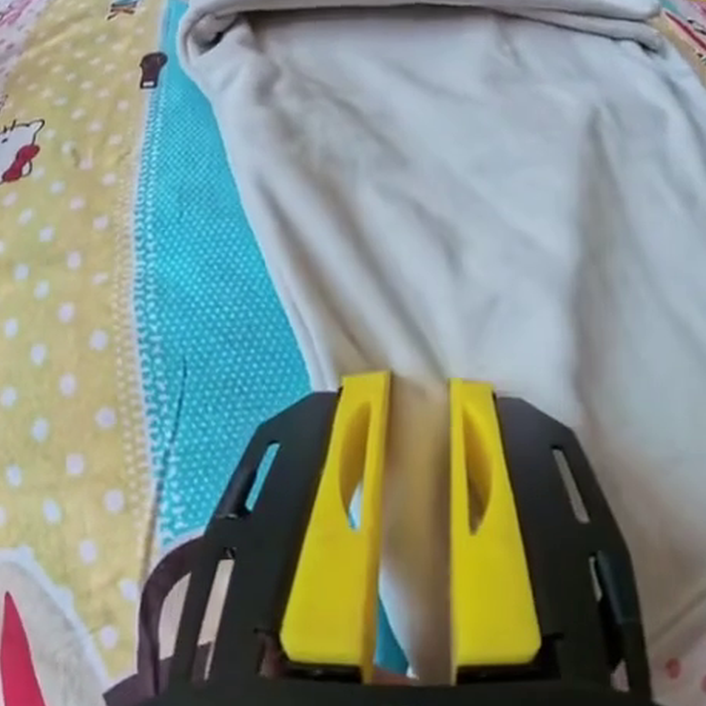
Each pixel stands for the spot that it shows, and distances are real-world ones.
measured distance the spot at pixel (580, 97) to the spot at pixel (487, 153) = 5.0 inches.
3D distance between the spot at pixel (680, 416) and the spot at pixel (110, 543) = 10.0 inches.
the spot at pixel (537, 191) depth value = 8.3 inches.
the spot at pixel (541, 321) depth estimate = 6.8 inches.
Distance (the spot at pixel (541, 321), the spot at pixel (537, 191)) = 3.4 inches.
